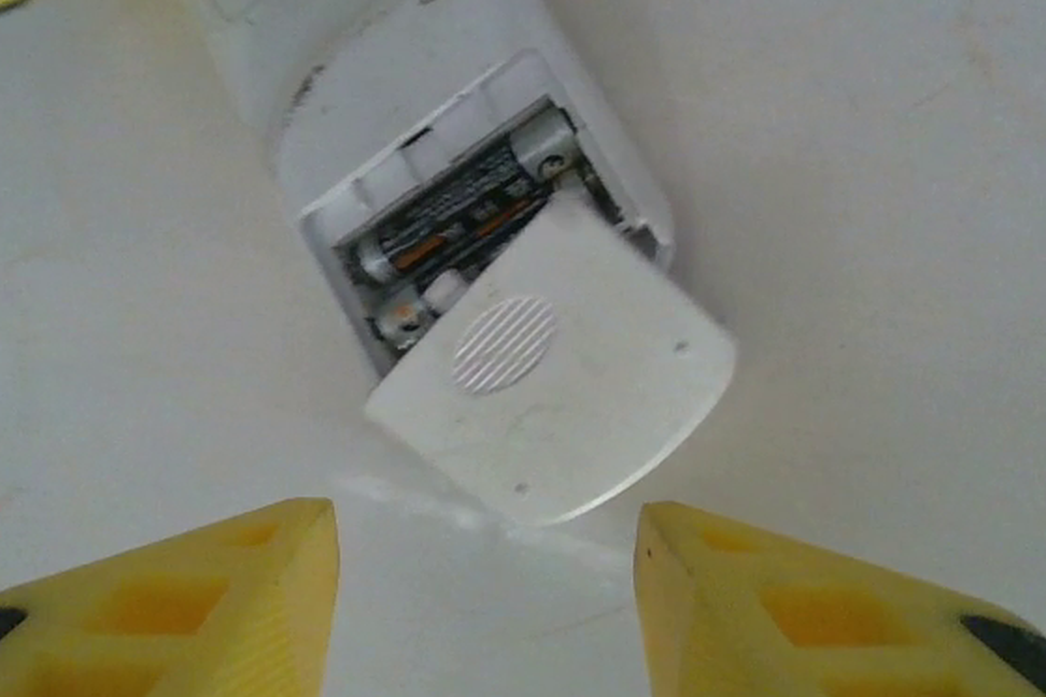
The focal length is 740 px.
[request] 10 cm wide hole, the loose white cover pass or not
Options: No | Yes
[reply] Yes
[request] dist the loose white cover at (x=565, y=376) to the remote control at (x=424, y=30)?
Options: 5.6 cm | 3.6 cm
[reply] 5.6 cm
